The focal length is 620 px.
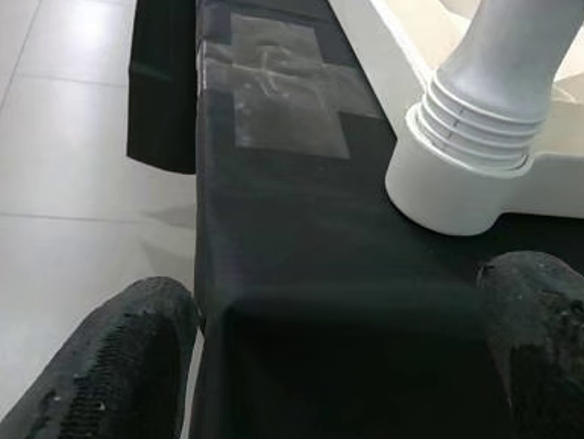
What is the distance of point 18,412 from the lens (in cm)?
7.1

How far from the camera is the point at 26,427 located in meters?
0.065

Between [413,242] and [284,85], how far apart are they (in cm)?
12.5

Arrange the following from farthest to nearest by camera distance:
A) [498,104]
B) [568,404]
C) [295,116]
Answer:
[295,116] → [498,104] → [568,404]

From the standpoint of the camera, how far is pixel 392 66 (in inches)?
12.03

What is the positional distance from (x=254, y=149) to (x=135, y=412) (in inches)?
8.15

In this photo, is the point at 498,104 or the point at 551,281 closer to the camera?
the point at 551,281

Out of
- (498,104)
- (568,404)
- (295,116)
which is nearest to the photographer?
(568,404)

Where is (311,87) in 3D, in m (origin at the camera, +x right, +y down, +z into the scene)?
(0.010, -0.069, 0.326)

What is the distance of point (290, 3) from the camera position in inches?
16.32

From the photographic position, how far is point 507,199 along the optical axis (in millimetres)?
237

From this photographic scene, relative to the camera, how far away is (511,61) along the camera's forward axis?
0.199m

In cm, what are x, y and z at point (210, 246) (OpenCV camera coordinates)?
(-2.9, 1.0, 22.0)

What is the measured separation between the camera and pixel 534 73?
0.660 feet

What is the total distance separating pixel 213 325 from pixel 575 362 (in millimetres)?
152

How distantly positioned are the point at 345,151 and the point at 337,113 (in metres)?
0.035

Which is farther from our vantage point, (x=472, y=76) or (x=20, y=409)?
(x=472, y=76)

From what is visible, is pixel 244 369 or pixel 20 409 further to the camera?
pixel 244 369

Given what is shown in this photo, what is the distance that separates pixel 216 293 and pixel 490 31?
0.408ft

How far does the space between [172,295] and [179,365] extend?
11 mm

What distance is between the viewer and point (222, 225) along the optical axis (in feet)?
0.746

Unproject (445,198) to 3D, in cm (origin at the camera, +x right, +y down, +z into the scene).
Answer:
(5.8, -0.8, 23.2)

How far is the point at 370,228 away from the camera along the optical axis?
241mm
